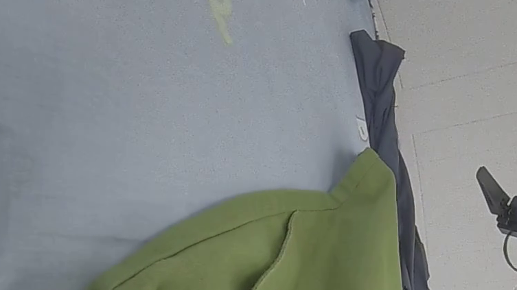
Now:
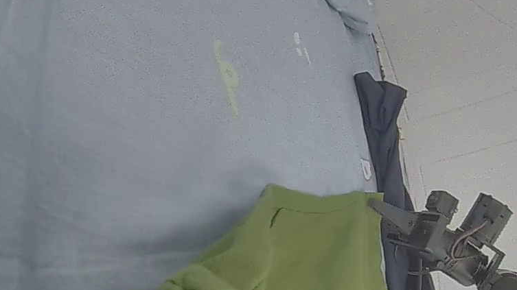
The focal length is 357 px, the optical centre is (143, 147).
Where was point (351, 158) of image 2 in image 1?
[346, 115]
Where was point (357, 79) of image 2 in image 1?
[353, 37]
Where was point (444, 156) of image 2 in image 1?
[437, 126]
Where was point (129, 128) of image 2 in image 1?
[86, 31]
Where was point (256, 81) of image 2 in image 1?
[247, 12]
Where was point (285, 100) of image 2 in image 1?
[280, 39]
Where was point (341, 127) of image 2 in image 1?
[337, 82]
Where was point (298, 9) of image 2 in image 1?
out of view
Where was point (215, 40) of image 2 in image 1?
out of view
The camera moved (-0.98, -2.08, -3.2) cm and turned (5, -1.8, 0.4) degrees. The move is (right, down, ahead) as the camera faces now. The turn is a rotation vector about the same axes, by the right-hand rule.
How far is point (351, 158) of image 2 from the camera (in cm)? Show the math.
Same point in image 1: (346, 115)
Lens distortion: too large to triangulate
Estimated depth ≈ 42.2 cm
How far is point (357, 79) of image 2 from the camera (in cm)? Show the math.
Same point in image 1: (353, 37)
Lens distortion: too large to triangulate
Estimated depth ≈ 56.8 cm
